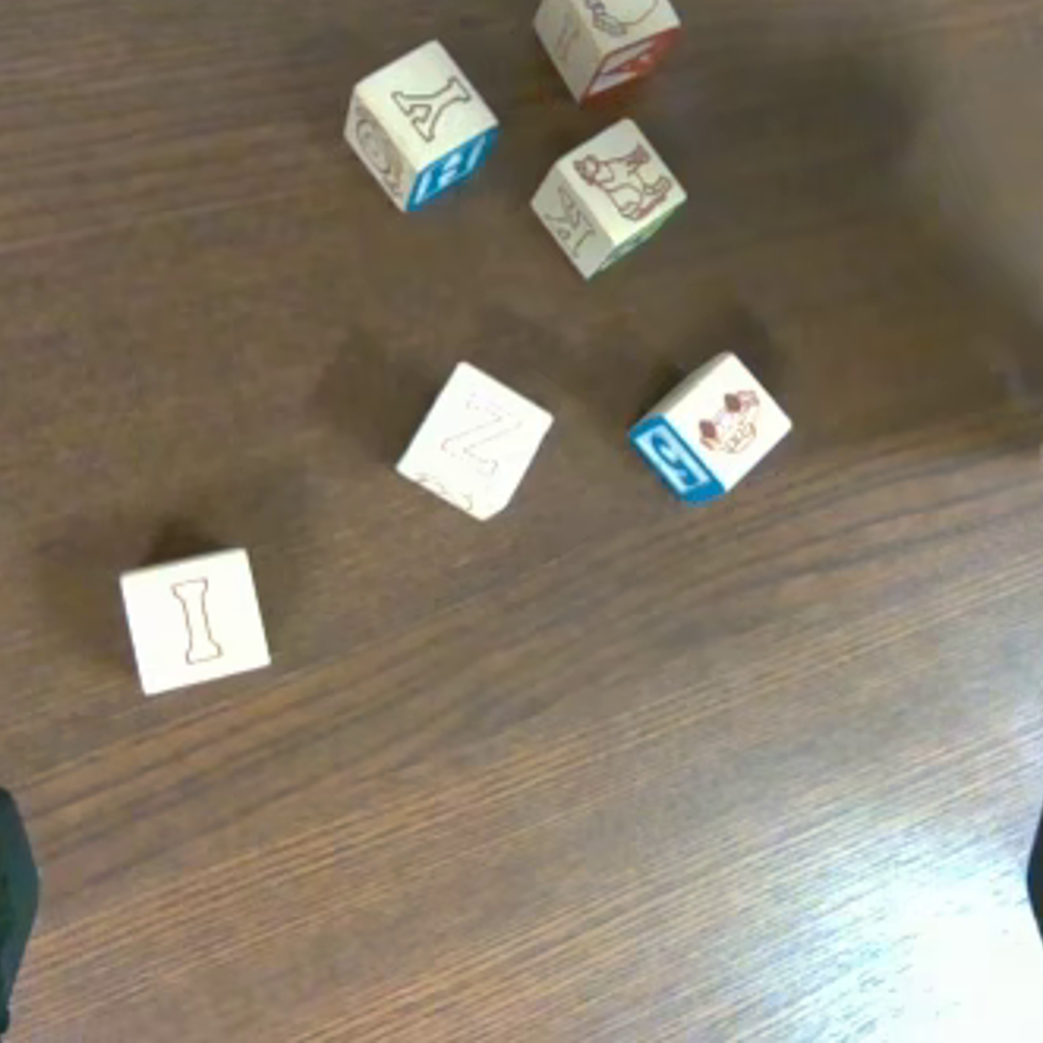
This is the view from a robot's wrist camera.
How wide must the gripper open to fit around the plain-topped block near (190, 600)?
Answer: 2.9 cm
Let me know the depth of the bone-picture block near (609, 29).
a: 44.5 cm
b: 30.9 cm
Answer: b
